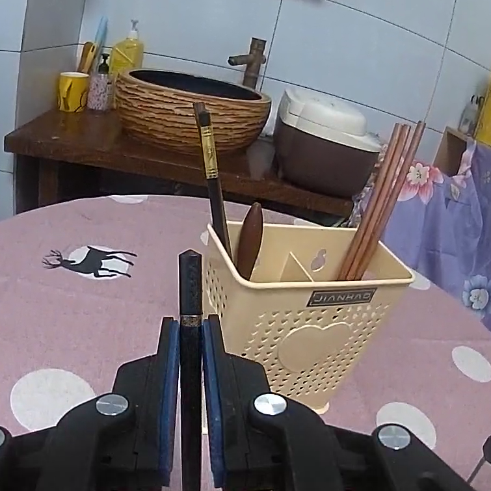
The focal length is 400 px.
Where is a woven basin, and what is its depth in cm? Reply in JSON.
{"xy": [151, 99], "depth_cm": 80.1}
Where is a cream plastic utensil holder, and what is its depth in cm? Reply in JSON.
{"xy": [304, 322], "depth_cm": 23.6}
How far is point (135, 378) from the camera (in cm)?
8.9
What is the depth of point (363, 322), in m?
0.255
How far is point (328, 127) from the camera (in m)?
0.737
